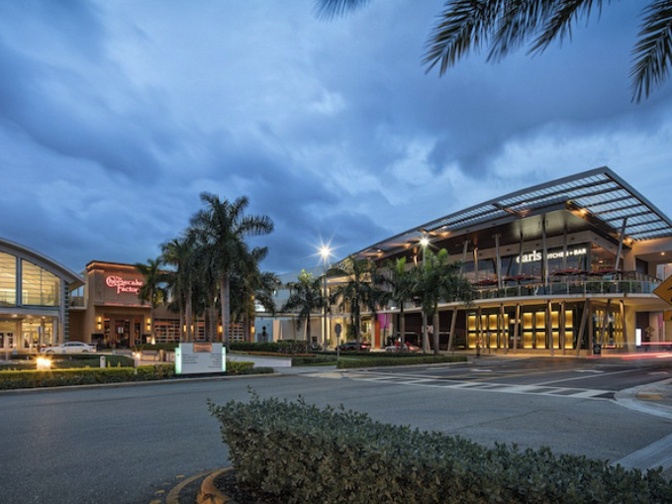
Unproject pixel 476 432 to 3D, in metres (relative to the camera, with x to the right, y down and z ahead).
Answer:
(2.67, 3.43, 9.72)

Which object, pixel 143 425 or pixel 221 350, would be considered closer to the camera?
pixel 143 425

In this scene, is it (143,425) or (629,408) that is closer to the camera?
(143,425)

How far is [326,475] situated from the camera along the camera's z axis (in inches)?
171

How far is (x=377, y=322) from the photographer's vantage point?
239 ft

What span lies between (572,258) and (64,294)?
5783 cm

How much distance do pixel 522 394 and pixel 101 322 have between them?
7038 cm

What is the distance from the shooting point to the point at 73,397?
52.9 ft

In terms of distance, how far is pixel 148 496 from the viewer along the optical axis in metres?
5.89

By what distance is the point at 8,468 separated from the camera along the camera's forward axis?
7079 mm

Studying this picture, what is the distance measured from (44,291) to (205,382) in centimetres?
4579

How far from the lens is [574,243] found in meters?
54.8

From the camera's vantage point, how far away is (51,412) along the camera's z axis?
1266 cm

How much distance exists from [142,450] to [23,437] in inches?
116

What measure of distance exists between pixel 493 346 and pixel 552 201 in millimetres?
19656

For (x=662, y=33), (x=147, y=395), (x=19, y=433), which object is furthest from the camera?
(x=147, y=395)

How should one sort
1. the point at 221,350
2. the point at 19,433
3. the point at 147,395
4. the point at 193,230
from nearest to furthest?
the point at 19,433, the point at 147,395, the point at 221,350, the point at 193,230

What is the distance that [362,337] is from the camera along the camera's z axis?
76.2 metres

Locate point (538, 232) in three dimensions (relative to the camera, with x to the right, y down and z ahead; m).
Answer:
(21.42, -2.08, 53.95)

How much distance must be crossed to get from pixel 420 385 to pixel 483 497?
16.3m

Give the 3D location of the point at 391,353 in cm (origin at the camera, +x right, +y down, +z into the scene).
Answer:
(440, 810, 4046)

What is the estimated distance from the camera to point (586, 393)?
16871 millimetres
